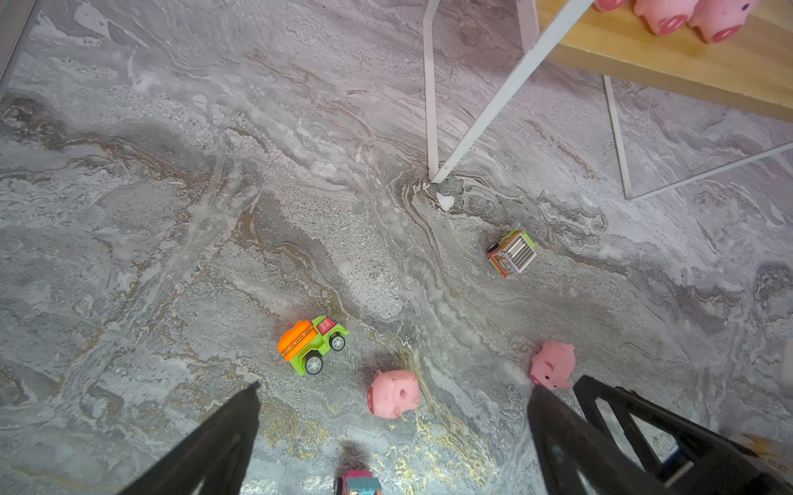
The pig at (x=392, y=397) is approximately 0.044 meters in width.
